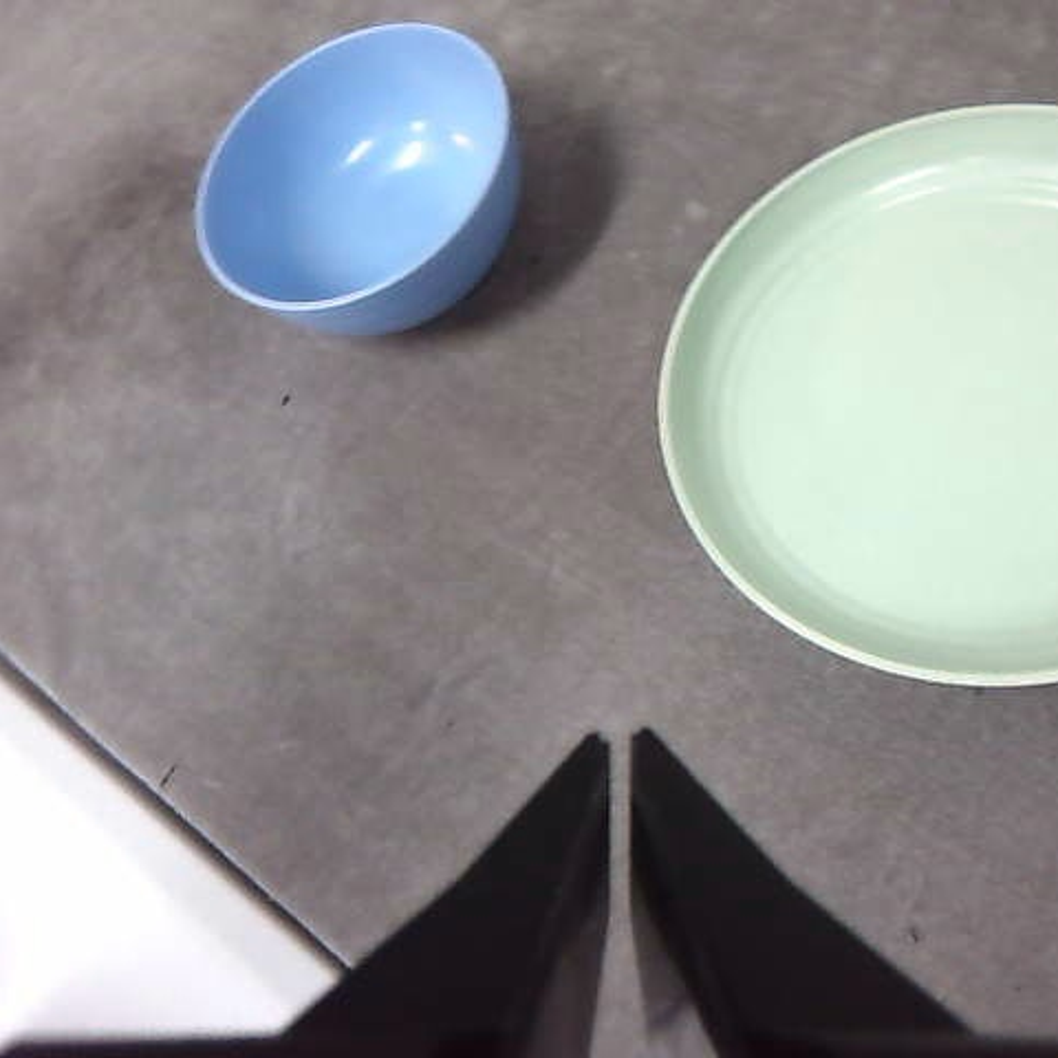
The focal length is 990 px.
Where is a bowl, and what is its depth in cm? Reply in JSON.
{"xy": [360, 188], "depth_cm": 43.9}
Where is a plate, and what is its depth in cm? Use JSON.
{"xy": [981, 413], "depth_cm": 32.5}
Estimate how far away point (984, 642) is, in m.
0.29
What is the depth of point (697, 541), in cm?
32.3
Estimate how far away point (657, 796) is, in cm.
10.2
